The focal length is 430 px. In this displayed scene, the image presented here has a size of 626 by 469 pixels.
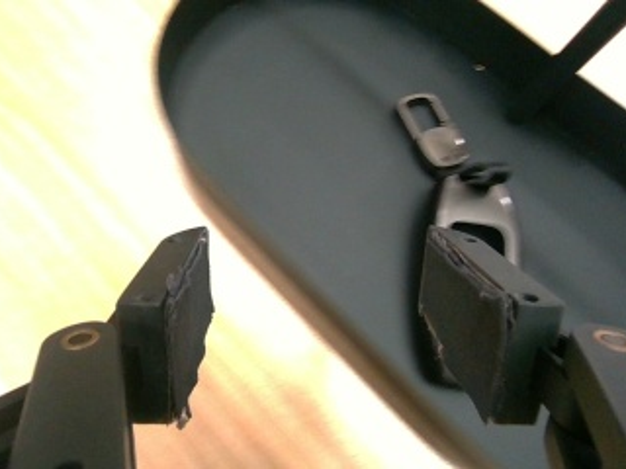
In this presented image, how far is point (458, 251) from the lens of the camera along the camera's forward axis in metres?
0.089

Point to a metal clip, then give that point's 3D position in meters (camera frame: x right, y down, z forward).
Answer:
(445, 143), at (0.063, -0.044, 0.209)

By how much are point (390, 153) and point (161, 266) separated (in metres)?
0.154

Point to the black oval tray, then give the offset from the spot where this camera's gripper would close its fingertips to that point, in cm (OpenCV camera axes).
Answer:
(276, 126), offset (-1.8, -6.0, 9.6)

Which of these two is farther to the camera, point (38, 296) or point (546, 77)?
point (546, 77)

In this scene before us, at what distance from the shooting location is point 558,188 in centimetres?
21.3

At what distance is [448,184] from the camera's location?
0.187 m

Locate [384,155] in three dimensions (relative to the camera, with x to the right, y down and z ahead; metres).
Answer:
(0.034, -0.038, 0.209)

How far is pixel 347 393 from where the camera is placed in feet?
0.565

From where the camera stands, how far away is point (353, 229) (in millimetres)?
195

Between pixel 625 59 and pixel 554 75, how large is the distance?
88 mm

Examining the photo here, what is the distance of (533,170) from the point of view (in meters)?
0.215

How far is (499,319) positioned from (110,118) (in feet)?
0.641

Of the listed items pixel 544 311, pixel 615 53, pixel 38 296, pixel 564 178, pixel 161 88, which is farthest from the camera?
pixel 615 53

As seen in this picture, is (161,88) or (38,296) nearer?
(38,296)

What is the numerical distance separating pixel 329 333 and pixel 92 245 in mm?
109

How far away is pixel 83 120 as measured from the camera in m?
0.198

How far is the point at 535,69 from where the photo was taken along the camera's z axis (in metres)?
0.211

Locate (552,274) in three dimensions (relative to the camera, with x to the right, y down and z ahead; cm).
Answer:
(10.7, 1.8, 19.9)
